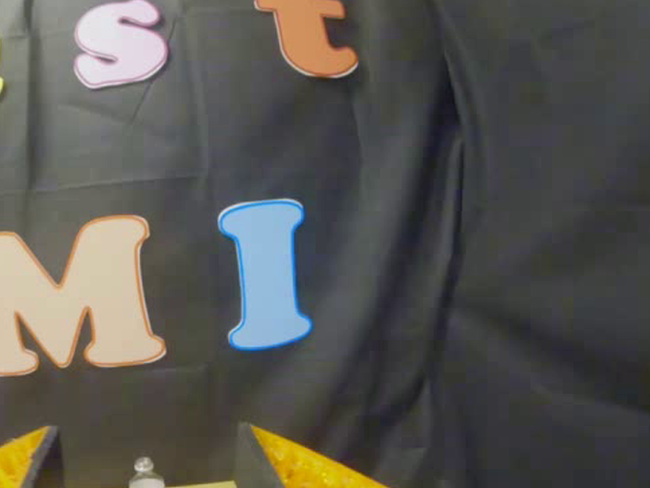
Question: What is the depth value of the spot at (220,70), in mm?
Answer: 777 mm, roughly.

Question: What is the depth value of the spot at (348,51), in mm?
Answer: 888 mm, roughly.

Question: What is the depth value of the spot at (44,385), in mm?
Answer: 646 mm, roughly.

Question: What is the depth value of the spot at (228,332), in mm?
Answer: 783 mm, roughly.

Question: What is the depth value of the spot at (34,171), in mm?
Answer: 645 mm, roughly.

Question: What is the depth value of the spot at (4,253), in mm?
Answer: 616 mm, roughly.

